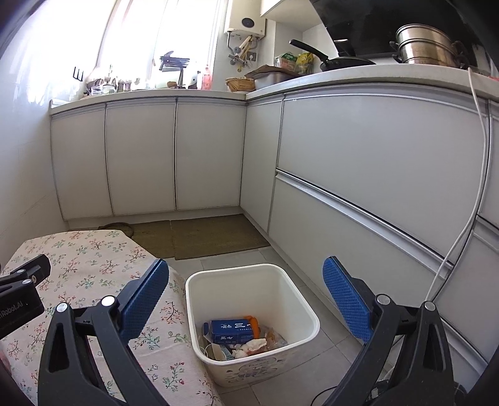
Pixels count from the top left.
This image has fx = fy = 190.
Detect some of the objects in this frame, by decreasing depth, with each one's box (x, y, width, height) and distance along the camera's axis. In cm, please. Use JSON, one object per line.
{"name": "pink bottle", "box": [201, 65, 11, 25], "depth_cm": 134.4}
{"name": "yellow plastic bag", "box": [295, 52, 19, 23], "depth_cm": 108.7}
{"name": "wicker basket", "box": [225, 78, 30, 14], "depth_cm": 99.9}
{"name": "brown floor mat", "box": [171, 214, 99, 46], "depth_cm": 99.3}
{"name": "black frying pan", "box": [289, 39, 86, 33], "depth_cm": 58.3}
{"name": "white trash bin", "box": [186, 264, 134, 123], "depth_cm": 45.3}
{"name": "blue box", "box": [210, 319, 44, 25], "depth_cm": 41.5}

